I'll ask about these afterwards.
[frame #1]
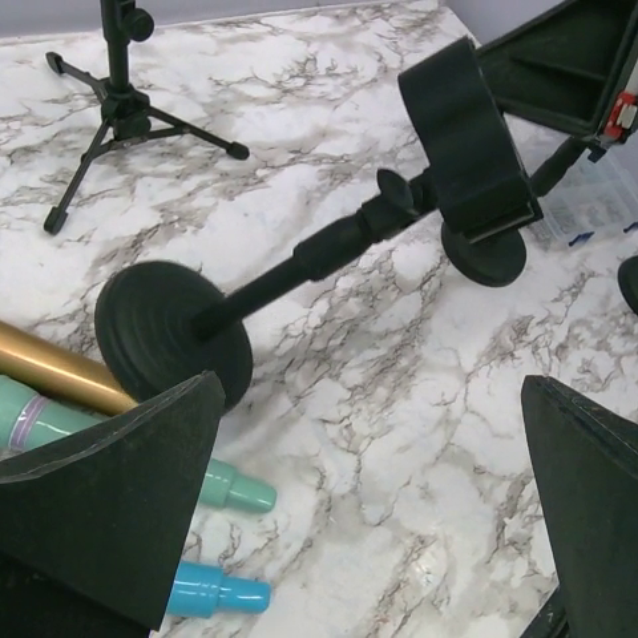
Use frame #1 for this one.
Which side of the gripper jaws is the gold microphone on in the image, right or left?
left
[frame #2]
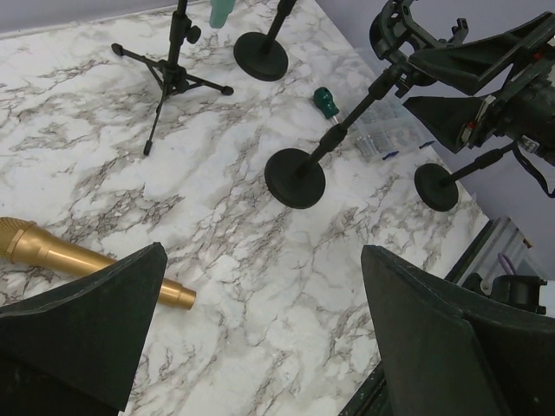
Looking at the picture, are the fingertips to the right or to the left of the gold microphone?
right
